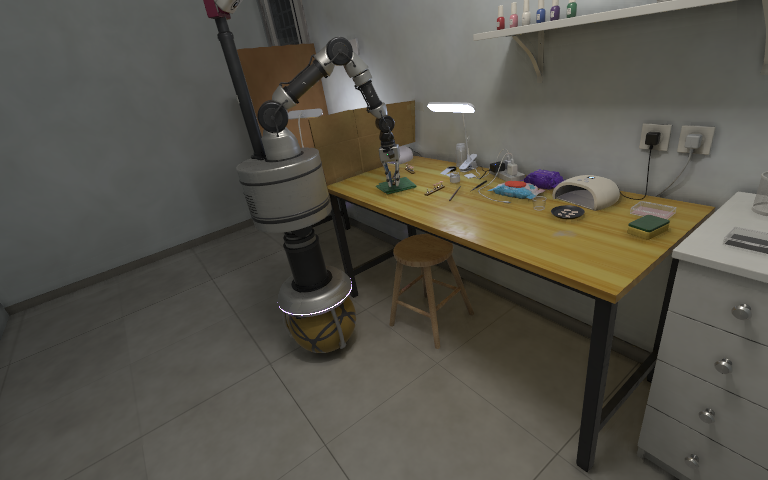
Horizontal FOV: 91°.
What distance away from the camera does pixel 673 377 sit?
1043 millimetres

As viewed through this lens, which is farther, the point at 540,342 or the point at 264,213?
the point at 540,342

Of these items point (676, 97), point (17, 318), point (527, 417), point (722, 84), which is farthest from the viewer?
point (17, 318)

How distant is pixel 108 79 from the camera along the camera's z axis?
2788mm

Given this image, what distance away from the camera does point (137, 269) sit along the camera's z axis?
3.21 meters

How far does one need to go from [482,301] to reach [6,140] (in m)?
3.30

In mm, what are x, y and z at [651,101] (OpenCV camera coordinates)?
(864, -447, 1225)

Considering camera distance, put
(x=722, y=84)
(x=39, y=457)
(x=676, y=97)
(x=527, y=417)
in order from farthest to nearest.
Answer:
(x=39, y=457)
(x=527, y=417)
(x=676, y=97)
(x=722, y=84)

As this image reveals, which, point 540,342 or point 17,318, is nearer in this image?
point 540,342

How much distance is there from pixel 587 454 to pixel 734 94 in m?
1.15

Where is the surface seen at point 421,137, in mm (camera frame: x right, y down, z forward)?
(216, -591, 2186)

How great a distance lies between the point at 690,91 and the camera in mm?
1136

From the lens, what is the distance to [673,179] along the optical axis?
4.127 ft

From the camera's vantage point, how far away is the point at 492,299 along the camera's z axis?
6.981ft

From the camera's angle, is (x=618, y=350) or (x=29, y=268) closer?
(x=618, y=350)

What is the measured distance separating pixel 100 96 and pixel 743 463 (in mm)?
3874

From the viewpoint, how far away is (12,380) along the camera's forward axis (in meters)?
2.13

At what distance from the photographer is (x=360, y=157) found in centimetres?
207.2

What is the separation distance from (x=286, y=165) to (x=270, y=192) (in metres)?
0.12

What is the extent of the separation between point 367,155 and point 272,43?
1926mm

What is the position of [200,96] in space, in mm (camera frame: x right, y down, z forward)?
(-1531, -1197, 3165)

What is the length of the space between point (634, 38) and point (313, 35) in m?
2.14

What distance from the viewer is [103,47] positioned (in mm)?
2722
